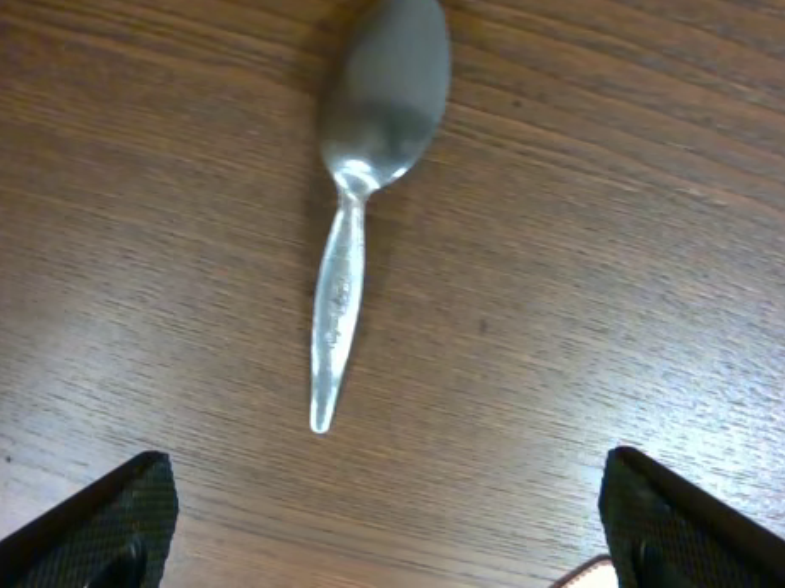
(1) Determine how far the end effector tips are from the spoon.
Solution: The distance from the fingertips to the spoon is 7.4 cm.
